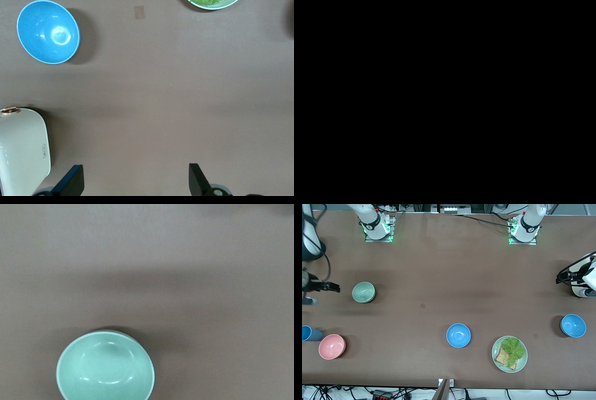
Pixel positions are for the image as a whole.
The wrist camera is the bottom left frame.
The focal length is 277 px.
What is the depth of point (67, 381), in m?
0.40
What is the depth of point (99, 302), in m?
0.40
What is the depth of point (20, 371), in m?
0.43
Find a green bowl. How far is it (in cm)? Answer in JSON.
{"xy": [106, 375], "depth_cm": 42.7}
